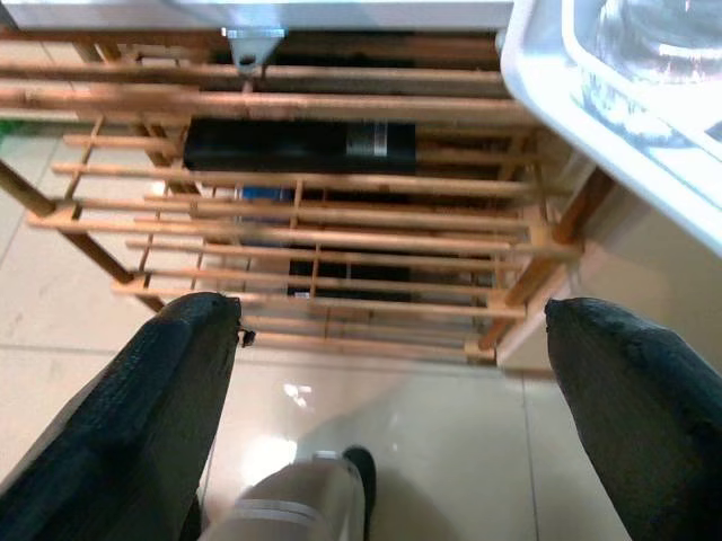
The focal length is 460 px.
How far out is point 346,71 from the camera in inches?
12.18

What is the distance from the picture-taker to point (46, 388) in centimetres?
83.1

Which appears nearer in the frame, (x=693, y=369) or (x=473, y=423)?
(x=693, y=369)

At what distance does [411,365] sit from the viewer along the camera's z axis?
829 mm

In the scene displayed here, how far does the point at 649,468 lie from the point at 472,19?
1.020ft

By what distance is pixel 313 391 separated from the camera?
2.675 ft

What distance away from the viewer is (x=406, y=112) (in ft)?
1.010

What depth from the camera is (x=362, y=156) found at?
18.81 inches

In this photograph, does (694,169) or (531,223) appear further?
(531,223)

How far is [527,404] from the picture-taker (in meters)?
0.786

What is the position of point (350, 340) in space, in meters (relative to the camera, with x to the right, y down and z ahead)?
(-0.019, 0.137, 0.833)

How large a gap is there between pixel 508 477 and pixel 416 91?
66.1 cm

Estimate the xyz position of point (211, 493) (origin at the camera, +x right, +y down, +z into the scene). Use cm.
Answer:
(-24.3, 37.1, 74.3)

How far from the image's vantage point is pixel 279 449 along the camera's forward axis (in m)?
0.772

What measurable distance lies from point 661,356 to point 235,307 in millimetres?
79

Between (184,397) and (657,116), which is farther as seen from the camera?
(657,116)

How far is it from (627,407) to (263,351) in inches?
32.35

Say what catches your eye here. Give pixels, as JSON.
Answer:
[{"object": "black cylinder", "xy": [293, 144]}]
